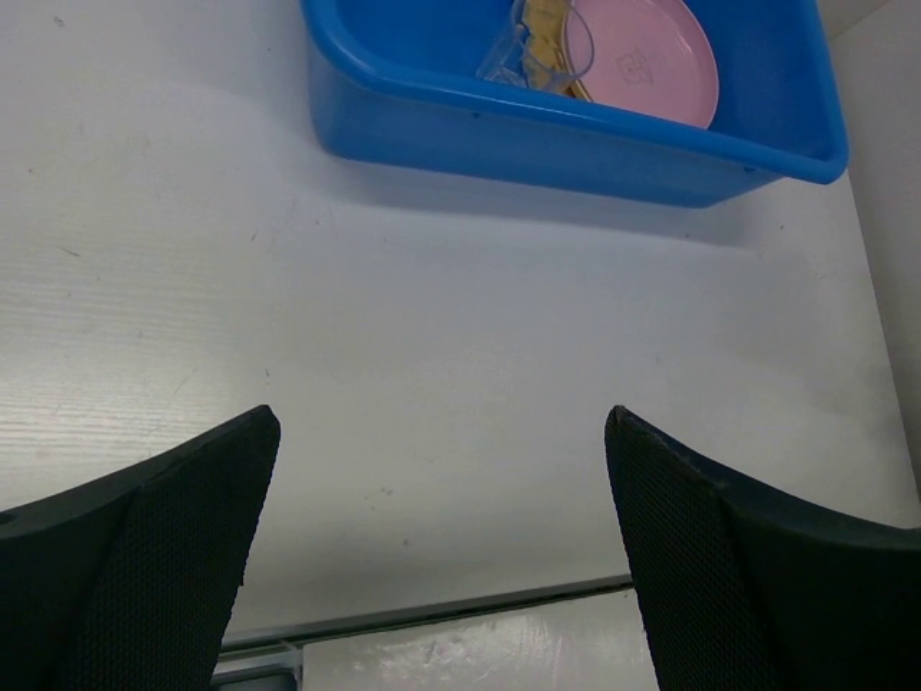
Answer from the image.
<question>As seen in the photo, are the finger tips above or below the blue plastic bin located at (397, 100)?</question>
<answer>In the photo, the finger tips are below the blue plastic bin located at (397, 100).</answer>
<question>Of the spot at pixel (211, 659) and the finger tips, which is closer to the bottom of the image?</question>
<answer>The spot at pixel (211, 659) is closer to the bottom edge than the finger tips.</answer>
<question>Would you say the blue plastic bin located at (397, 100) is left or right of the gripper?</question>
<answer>Looks like left.</answer>
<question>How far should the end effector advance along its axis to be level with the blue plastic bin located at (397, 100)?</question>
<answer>I'd say 27.3 cm.</answer>
